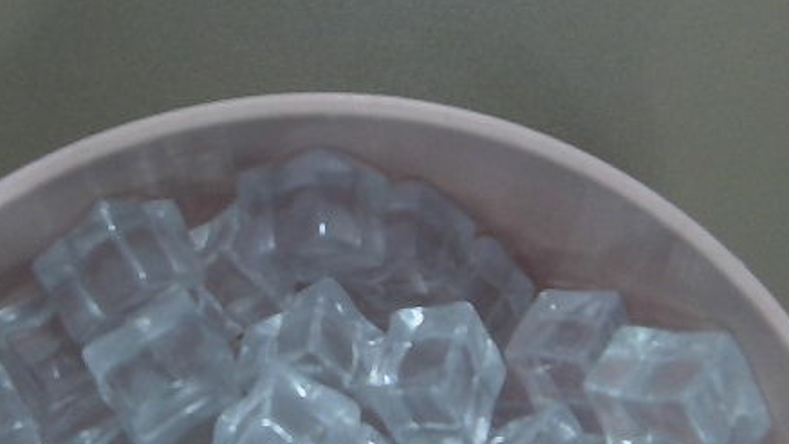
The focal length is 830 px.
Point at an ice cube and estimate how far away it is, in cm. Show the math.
Location: (161, 369)
Endpoints: (113, 407), (223, 330)
Size in pixels = sqrt((223 - 113)**2 + (407 - 330)**2) = 134 px
True size ~ 2.6 cm
Distance from the camera = focal length * true size / size in pixels = 830 * 2.6 / 134 = 16.1 cm
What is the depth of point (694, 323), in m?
0.157
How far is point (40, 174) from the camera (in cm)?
12.8
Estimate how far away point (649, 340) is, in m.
0.163
